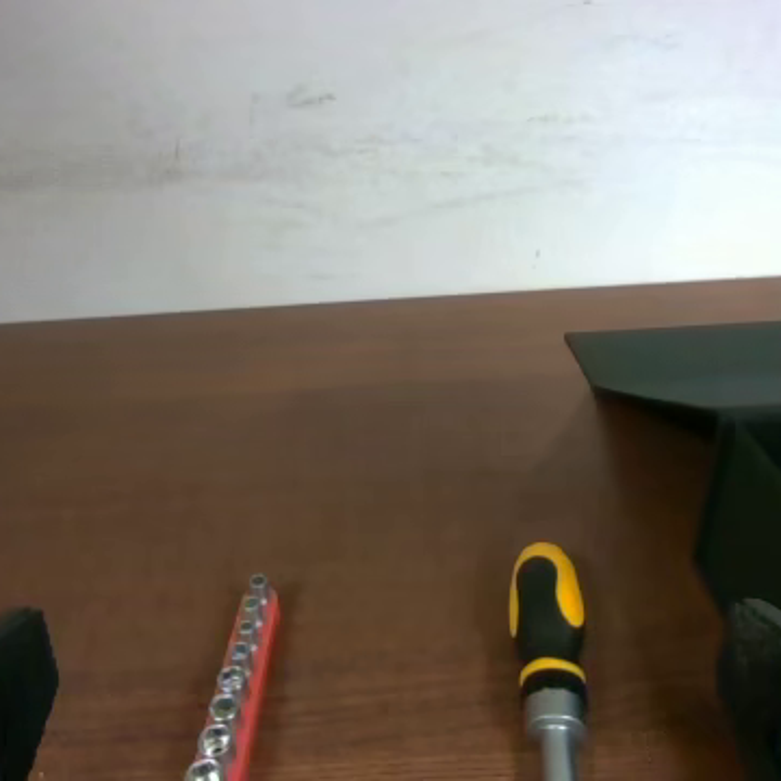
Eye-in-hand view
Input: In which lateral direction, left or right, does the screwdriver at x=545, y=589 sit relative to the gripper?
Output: The screwdriver at x=545, y=589? right.
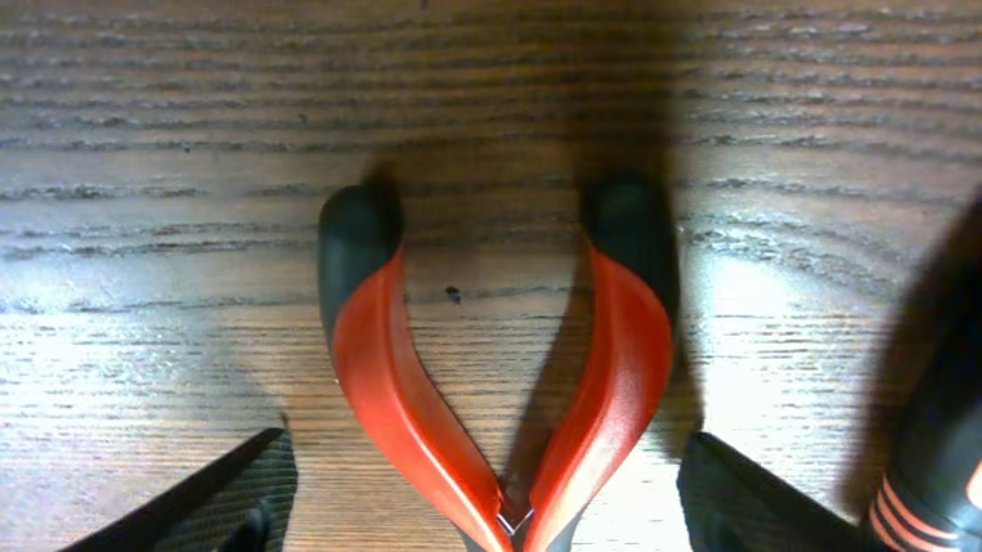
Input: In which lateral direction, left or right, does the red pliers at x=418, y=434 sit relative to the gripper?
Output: The red pliers at x=418, y=434? left.
